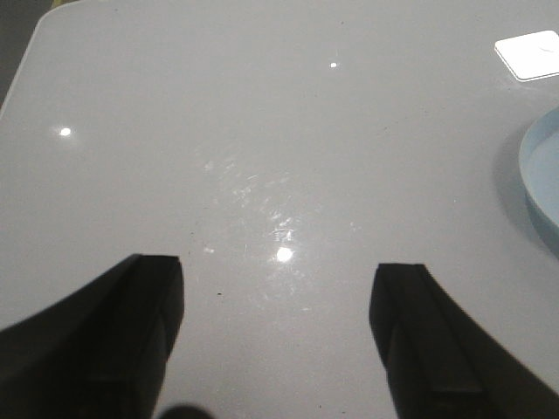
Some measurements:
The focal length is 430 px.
> What's the camera's distance to pixel 206,36, in millimetres? Answer in JSON.
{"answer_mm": 604}
> In this image, which is closer: pixel 512,129 or pixel 75,135? Answer in JSON.
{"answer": "pixel 512,129"}
> What's the camera depth reading for pixel 31,195, in millimetres? Answer in JSON.
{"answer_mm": 467}
